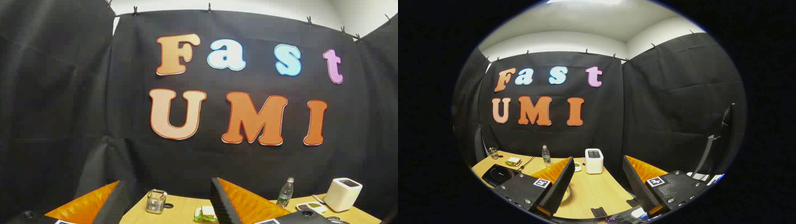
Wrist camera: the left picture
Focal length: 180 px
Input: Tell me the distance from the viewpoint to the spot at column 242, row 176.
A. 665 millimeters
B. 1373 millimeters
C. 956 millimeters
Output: C
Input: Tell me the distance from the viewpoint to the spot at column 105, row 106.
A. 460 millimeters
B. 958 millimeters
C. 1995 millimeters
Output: B
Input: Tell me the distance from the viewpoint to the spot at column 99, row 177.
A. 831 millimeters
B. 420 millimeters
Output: A
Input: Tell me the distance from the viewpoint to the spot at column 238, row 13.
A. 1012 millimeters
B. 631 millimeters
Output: A
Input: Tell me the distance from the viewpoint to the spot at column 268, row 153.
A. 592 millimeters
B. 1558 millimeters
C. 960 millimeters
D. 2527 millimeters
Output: C
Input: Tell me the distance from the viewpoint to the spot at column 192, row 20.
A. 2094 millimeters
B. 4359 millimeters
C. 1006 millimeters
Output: C
